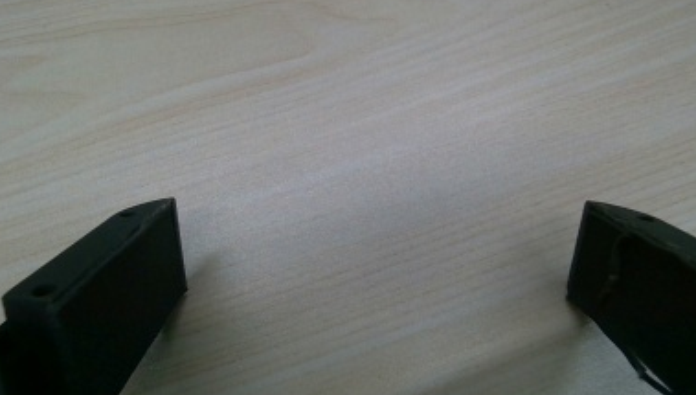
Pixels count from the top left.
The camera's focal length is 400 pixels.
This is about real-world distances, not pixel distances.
distance from the spot at (535, 348) to the spot at (270, 239)	79 mm
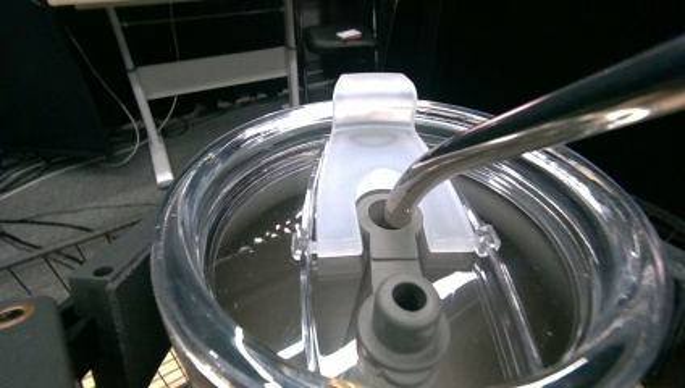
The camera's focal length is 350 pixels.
distance from the spot at (121, 177) to the spot at (301, 37)	1116 mm
